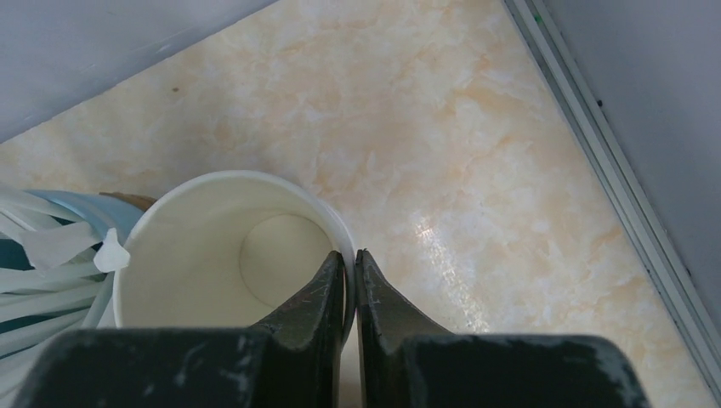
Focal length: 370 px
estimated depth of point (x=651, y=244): 357 mm.
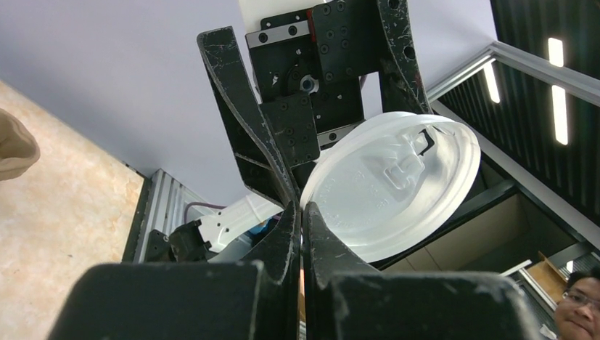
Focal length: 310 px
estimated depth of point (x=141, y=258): 627 mm.
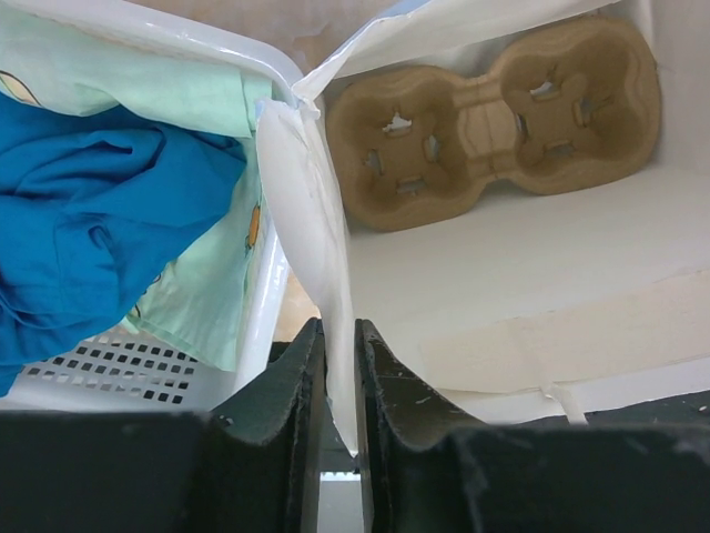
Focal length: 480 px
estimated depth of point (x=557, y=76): 271 mm.
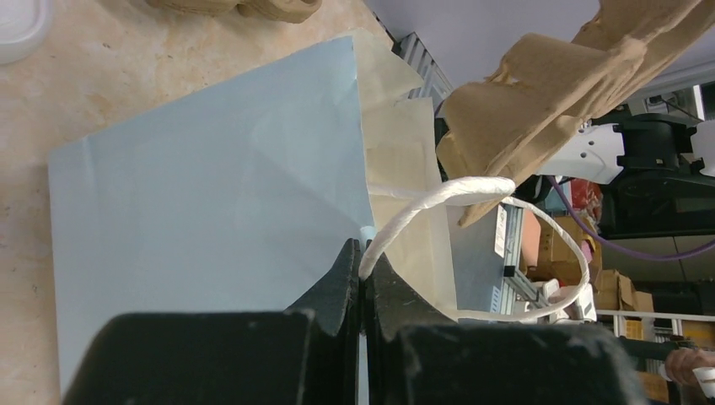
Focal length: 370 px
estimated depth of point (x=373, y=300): 87 mm.
